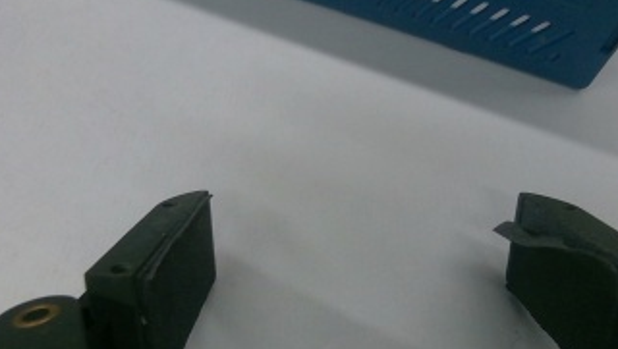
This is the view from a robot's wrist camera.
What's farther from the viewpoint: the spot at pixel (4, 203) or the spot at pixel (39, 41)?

spot at pixel (39, 41)

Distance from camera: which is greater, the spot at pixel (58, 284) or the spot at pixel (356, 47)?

spot at pixel (356, 47)

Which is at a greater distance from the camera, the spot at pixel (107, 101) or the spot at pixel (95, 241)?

spot at pixel (107, 101)

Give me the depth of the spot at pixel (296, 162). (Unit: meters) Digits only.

0.127

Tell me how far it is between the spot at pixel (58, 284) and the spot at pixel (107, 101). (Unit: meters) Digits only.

0.061

